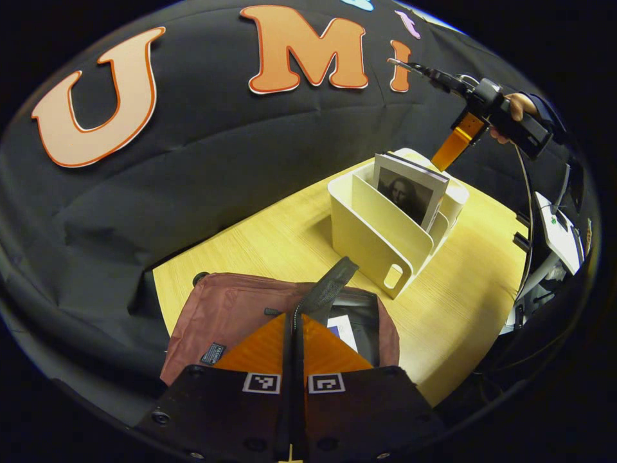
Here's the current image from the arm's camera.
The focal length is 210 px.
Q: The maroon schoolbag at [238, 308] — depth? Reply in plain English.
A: Estimated at 30.2 cm.
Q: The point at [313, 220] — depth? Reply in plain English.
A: Estimated at 58.7 cm.
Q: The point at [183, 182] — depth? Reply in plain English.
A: Estimated at 36.9 cm.
